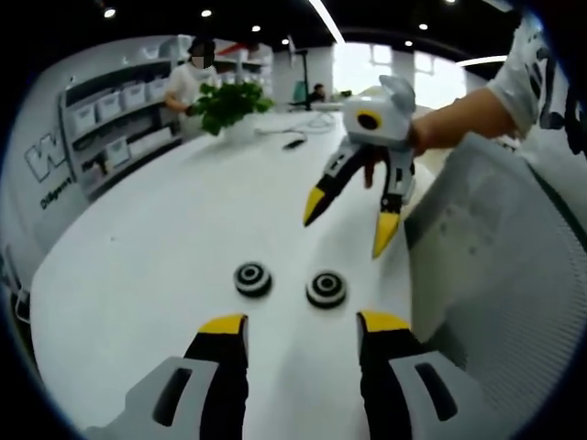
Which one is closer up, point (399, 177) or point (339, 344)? point (339, 344)
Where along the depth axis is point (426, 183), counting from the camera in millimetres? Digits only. 1936
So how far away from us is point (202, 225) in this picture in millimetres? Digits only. 322
